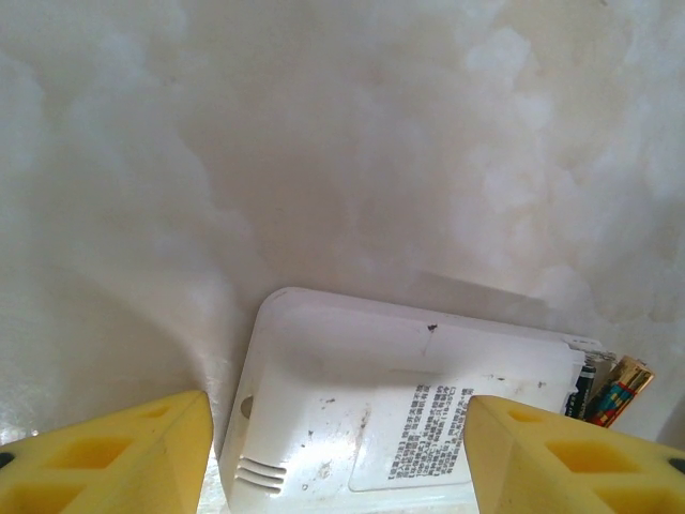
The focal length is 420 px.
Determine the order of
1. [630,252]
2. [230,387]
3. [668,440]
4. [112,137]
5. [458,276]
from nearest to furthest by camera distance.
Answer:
[112,137], [230,387], [458,276], [630,252], [668,440]

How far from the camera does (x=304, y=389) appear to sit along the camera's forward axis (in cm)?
8.7

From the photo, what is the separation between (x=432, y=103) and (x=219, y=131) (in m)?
0.05

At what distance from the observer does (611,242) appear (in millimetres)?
145

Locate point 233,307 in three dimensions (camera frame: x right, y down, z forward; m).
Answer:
(-0.023, 0.011, 0.097)

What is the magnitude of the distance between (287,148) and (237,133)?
11 mm

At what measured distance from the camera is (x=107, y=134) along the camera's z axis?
0.259ft

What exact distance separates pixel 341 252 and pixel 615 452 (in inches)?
2.61

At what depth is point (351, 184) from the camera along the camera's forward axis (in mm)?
101

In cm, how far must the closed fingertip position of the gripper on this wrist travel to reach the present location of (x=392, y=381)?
1.4

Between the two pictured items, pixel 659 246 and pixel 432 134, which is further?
pixel 659 246

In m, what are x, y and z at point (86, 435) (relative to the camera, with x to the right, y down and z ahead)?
(-0.042, 0.029, 0.070)

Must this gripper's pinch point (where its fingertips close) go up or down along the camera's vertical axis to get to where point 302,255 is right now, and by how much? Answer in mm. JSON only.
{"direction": "up", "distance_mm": 35}

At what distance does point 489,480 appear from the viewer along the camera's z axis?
0.265 feet

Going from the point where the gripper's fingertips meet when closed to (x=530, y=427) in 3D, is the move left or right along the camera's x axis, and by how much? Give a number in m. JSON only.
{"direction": "right", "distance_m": 0.034}

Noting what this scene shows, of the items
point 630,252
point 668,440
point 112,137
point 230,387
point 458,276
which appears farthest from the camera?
point 668,440

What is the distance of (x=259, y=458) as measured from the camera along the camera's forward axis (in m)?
0.09

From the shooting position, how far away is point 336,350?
89 millimetres

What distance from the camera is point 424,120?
0.10 meters

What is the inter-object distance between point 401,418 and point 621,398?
0.279 feet

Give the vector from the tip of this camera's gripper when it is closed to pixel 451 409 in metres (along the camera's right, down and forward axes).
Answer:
(0.028, 0.003, 0.011)

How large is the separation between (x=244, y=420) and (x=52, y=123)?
0.07 meters

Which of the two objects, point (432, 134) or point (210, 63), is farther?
point (432, 134)

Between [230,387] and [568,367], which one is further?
[568,367]

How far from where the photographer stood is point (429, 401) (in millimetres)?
101

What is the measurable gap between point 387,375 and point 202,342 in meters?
0.04

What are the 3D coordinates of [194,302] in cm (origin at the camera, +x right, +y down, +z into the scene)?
(-3.1, 0.9, 9.3)
